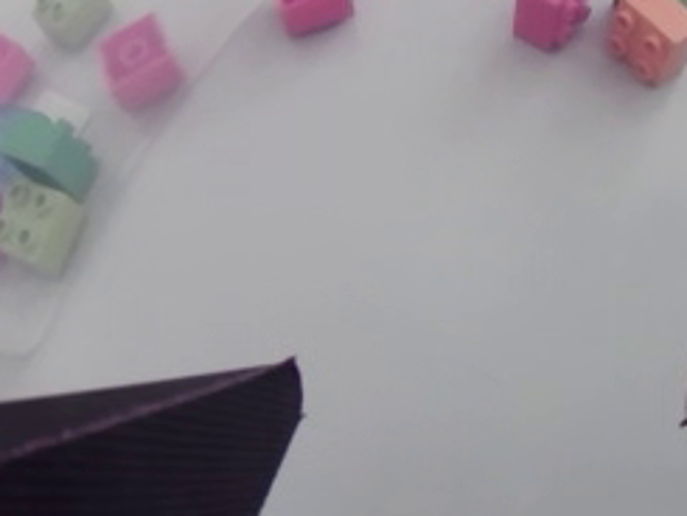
3D dist the surface at column 234, row 494 to the surface at column 99, row 152: 19.0 centimetres
nearer the camera, the surface at column 581, row 506 or the surface at column 93, row 194: the surface at column 581, row 506
range to the surface at column 242, row 365: 22.9 centimetres
distance from camera to the surface at column 660, row 315: 20.6 centimetres
